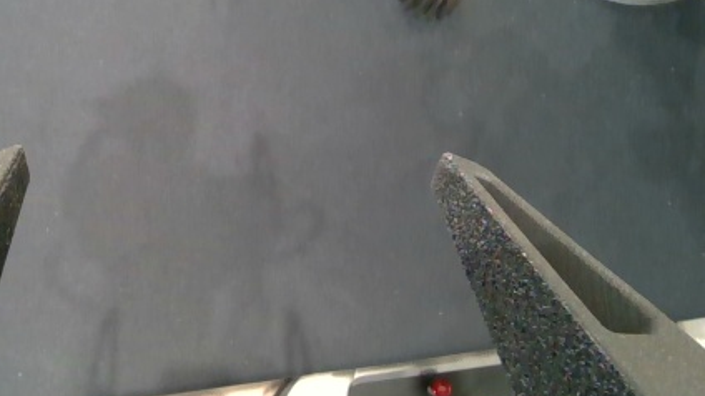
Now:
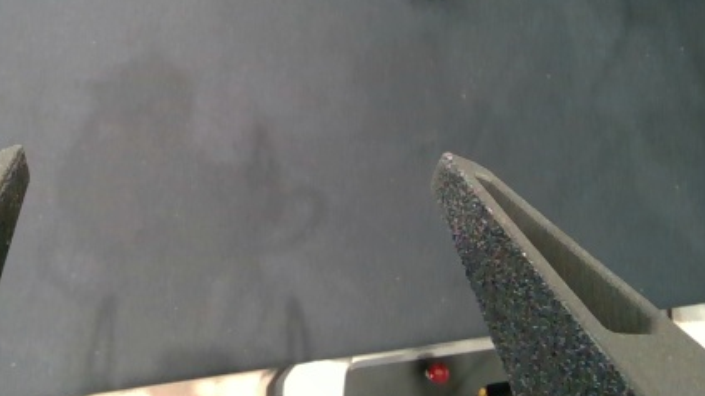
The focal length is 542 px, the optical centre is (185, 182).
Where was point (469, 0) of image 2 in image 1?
[465, 22]
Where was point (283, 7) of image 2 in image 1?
[284, 28]
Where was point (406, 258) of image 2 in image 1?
[405, 272]
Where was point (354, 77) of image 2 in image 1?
[354, 95]
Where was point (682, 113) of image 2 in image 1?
[674, 132]
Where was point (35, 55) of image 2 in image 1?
[44, 73]
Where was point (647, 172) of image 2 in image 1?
[641, 188]
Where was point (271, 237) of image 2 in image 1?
[273, 250]
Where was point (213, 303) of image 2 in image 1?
[216, 315]
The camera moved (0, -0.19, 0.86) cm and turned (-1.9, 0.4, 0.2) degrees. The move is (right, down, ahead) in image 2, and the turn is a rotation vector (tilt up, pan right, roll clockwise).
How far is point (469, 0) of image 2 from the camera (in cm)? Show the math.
Match in image 1: (465, 22)
Lens distortion: small
Corrected for the turn = (465, 22) rotated by (1.9, -0.4, -0.2) degrees = (463, 2)
Shift in x = 463 - 469 = -6 px, too small to triangulate
Estimated depth ~ 36.0 cm
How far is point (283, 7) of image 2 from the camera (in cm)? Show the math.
Match in image 1: (284, 28)
Lens distortion: small
Corrected for the turn = (284, 28) rotated by (1.9, -0.4, -0.2) degrees = (280, 8)
Shift in x = 280 - 283 = -3 px, too small to triangulate
Estimated depth ~ 35.9 cm
